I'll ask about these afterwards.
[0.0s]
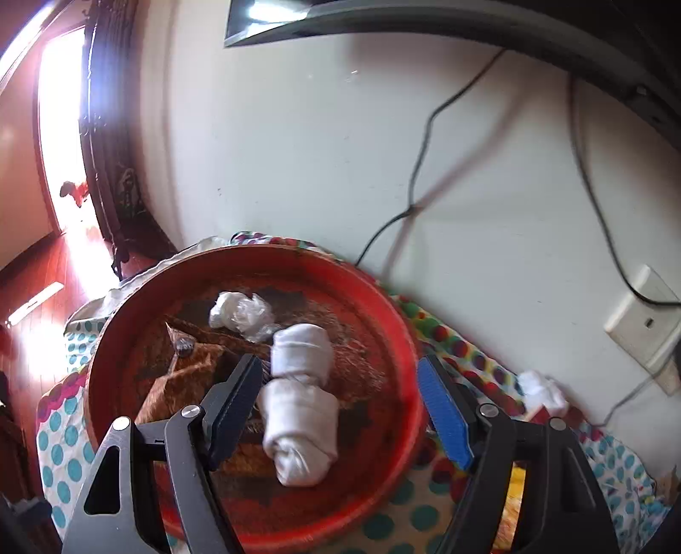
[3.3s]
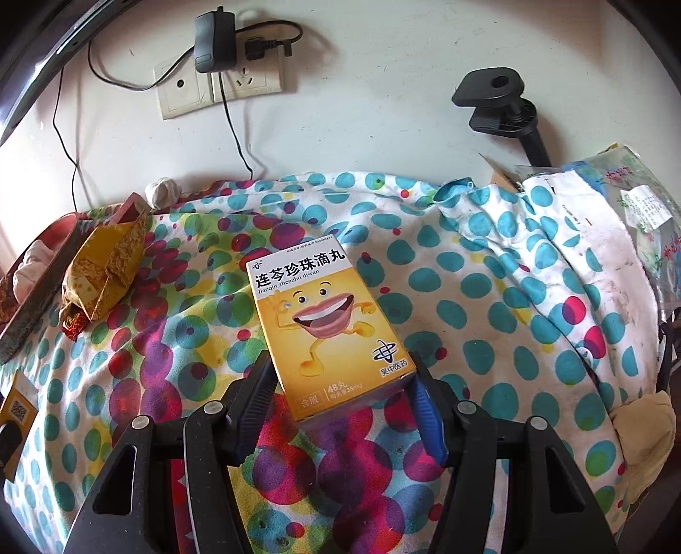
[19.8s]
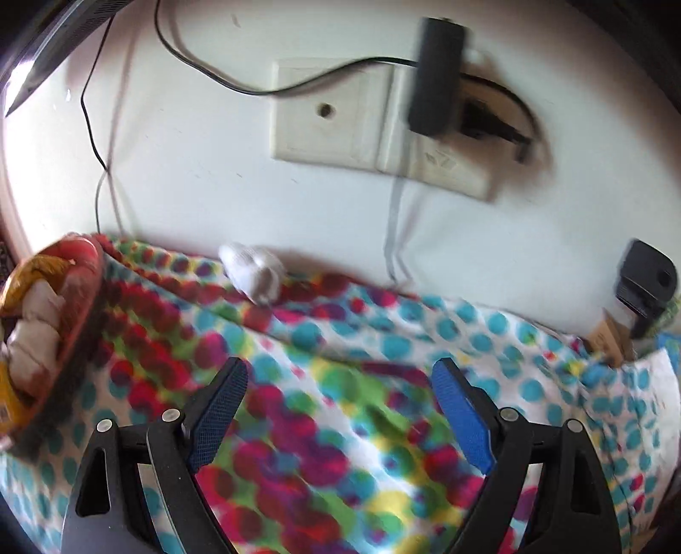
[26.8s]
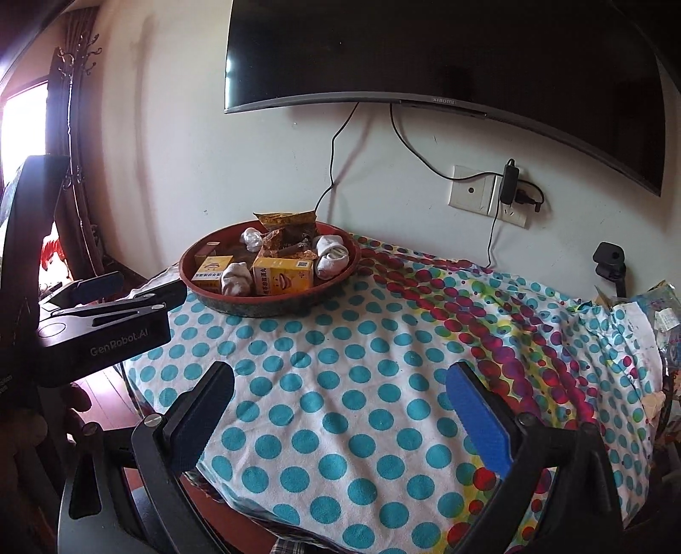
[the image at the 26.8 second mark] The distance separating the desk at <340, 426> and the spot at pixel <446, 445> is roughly 4.0 inches.
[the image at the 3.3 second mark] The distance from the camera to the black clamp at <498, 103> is 6.0 inches.
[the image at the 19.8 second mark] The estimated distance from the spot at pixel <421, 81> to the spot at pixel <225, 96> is 6.4 inches.
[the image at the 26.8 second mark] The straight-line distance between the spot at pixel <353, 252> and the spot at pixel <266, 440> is 13.6 inches.
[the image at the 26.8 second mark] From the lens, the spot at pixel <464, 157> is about 16.6 inches away.
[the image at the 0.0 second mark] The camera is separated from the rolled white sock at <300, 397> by 7.2 inches.
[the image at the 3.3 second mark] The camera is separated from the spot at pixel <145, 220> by 7.8 inches.
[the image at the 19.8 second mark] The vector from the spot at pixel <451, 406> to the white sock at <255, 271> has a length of 6.6 inches.
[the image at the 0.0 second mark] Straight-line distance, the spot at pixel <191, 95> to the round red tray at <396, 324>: 30.9 inches.
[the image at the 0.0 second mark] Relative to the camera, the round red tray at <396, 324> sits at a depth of 10.5 inches.
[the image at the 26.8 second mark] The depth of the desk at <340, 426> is 8.7 inches.
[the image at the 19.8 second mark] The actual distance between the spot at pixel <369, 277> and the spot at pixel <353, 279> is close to 0.7 inches.
